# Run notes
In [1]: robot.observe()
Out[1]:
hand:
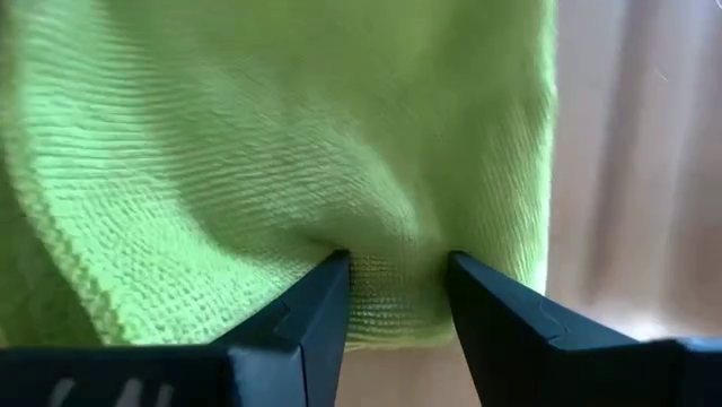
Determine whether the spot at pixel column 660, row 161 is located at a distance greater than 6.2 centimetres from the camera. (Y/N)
Y
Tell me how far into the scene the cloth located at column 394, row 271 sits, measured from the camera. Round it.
roughly 10 centimetres
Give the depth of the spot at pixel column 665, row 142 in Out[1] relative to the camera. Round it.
roughly 14 centimetres
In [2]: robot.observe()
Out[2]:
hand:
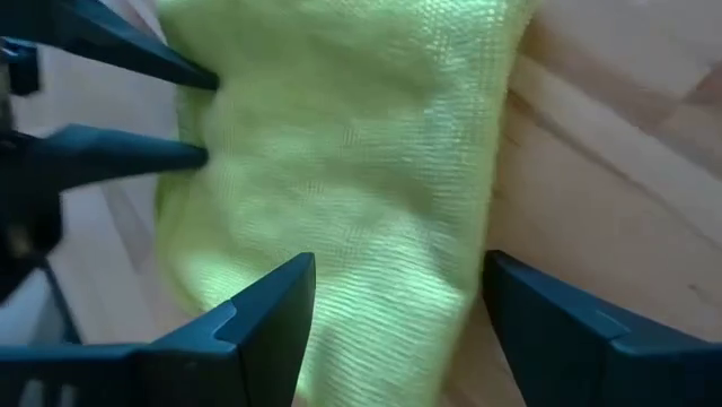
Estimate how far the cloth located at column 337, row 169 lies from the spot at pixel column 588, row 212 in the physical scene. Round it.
roughly 8 centimetres
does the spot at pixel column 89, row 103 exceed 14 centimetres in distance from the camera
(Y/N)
Y
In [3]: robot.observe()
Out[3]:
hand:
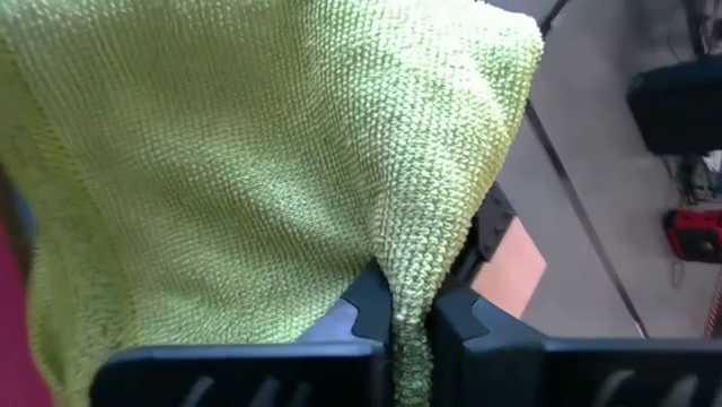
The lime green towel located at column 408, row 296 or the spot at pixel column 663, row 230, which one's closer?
the lime green towel located at column 408, row 296
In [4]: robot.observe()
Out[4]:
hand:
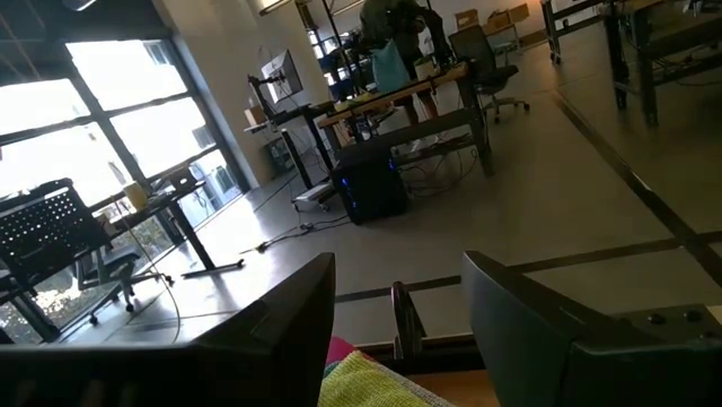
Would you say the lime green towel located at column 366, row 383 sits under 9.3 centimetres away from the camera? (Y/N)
N
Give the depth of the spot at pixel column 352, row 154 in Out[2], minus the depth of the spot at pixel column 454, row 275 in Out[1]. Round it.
3 centimetres
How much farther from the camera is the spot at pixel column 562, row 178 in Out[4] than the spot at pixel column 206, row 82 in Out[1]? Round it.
241 centimetres
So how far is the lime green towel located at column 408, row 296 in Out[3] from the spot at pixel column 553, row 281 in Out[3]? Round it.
roughly 234 centimetres
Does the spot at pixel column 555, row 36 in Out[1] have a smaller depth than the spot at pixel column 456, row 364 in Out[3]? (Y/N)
N
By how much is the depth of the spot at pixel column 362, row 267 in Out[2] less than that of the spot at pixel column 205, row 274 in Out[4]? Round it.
317 centimetres
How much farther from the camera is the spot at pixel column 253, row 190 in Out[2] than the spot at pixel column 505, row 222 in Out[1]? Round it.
5 centimetres
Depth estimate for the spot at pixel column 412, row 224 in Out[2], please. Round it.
roughly 11 centimetres
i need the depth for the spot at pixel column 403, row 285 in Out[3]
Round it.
roughly 8 centimetres
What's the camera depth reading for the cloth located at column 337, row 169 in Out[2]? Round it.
roughly 13 centimetres
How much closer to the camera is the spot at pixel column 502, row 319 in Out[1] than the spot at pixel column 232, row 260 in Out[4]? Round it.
328 centimetres
